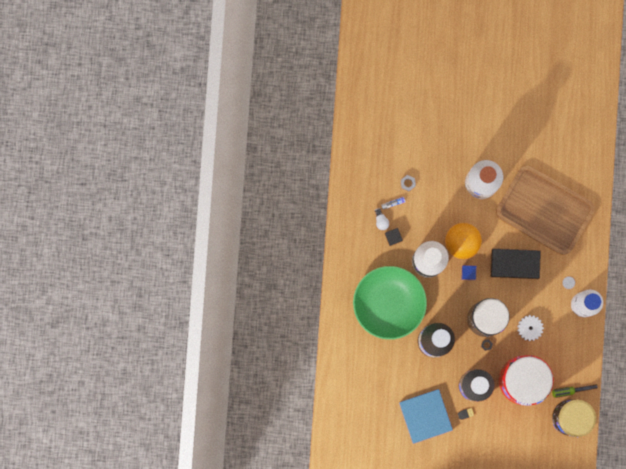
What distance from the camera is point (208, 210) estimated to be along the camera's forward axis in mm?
3491

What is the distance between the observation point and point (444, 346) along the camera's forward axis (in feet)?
12.234

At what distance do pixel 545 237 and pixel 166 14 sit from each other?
4.245 feet

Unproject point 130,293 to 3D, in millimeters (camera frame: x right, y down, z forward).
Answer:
(-411, 133, 4799)

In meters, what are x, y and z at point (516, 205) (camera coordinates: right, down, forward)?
(0.374, -0.054, 3.932)

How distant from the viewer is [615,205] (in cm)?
481.3

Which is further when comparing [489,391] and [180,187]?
[180,187]

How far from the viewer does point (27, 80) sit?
190.29 inches

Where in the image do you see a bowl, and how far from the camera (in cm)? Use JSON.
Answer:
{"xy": [390, 302], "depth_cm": 391.8}

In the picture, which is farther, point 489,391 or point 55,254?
point 55,254

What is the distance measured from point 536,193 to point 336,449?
1.956 feet

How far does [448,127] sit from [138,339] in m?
1.148

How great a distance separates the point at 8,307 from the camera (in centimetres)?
479.6

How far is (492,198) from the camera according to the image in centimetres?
393.6

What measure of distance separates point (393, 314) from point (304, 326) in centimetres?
89.4

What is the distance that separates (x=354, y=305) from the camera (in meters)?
3.886

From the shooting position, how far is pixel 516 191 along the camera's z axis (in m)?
3.934
